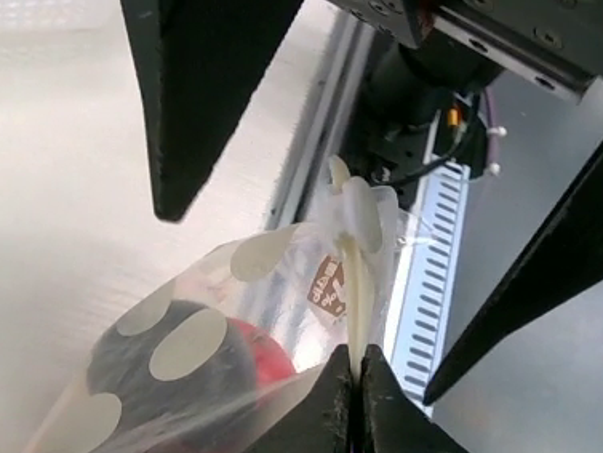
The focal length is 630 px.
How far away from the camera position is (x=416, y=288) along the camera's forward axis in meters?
0.465

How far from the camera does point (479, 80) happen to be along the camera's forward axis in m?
0.467

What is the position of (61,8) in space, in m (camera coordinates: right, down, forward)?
(-0.150, -0.136, 0.424)

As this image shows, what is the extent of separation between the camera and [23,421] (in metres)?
0.337

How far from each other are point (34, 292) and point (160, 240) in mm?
80

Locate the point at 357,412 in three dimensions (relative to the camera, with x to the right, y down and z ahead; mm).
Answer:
(10, 34, 111)

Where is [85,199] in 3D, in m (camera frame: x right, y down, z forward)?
(-0.134, -0.016, 0.408)

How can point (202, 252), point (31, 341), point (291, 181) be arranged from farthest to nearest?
point (291, 181)
point (202, 252)
point (31, 341)

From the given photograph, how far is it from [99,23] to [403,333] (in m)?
0.304

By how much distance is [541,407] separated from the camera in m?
0.457

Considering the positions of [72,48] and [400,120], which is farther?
[400,120]

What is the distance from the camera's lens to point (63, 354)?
0.360 m

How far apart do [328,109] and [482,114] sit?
15.5 centimetres

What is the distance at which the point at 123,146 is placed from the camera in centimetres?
43.5

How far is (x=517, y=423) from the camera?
44.3 cm

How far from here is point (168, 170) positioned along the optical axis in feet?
0.556

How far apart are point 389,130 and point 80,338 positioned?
0.279 m

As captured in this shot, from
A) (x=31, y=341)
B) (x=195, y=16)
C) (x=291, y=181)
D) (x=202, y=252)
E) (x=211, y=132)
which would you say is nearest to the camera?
(x=195, y=16)

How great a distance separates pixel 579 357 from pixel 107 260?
374mm

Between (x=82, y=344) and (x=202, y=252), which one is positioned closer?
(x=82, y=344)

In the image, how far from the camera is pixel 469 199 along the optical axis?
0.525m

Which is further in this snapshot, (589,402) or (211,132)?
(589,402)

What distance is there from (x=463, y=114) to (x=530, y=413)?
0.266 meters
